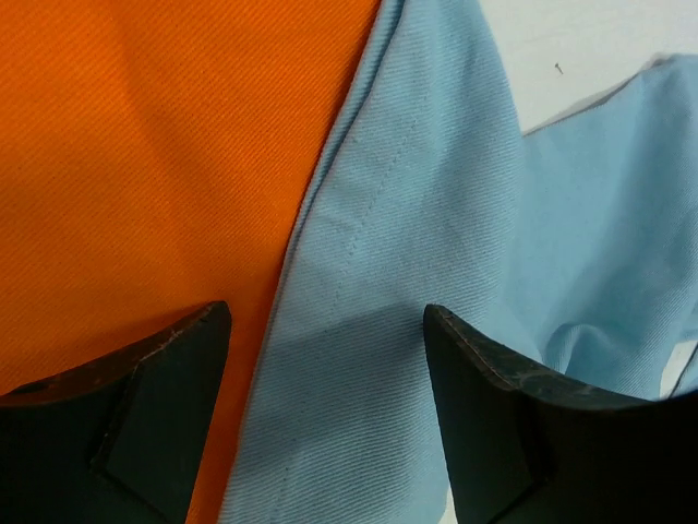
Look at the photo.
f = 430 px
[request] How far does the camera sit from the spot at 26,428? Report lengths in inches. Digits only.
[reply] 2.2
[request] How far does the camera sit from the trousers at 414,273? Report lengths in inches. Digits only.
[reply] 6.1
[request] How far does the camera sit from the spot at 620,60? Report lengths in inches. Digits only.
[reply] 13.3
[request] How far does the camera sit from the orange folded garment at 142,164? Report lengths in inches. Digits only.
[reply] 4.7
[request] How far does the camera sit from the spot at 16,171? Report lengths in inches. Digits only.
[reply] 4.3
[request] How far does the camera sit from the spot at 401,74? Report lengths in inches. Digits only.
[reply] 5.2
